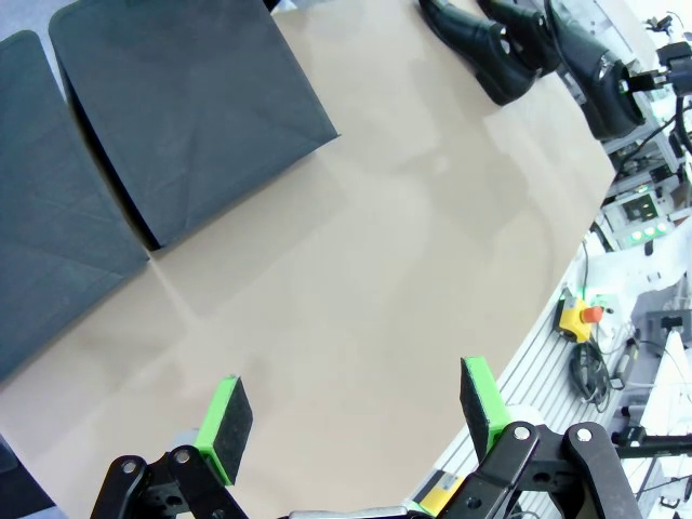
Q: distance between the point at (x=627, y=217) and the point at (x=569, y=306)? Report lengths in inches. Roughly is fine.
Straight line: 89 inches.

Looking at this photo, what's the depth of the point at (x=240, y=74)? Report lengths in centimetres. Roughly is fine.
Estimated at 34 centimetres.

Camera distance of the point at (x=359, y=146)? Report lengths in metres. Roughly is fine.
0.48 metres or so.

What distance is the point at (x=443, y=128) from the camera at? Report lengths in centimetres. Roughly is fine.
Roughly 56 centimetres.

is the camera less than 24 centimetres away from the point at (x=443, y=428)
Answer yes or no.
no

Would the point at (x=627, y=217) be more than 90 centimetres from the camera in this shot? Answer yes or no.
yes

